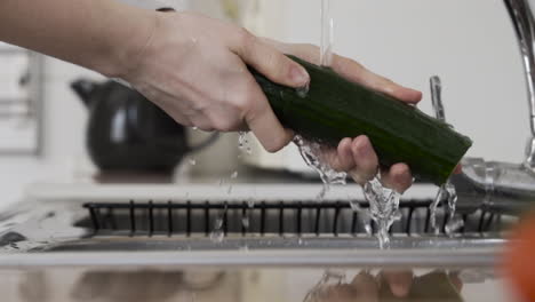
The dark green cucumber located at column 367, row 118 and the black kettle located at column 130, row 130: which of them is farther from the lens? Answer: the black kettle
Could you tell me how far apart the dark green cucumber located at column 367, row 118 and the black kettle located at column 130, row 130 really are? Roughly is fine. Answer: approximately 0.75m
